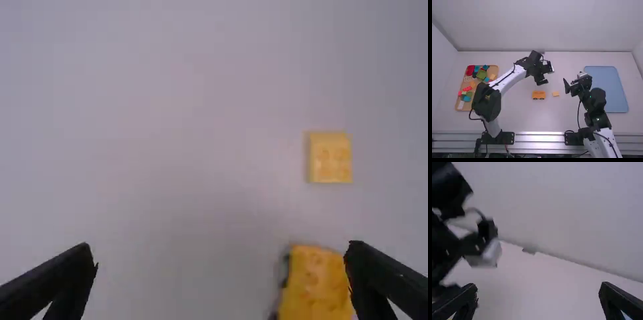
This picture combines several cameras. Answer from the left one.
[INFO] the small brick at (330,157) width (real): 39 mm
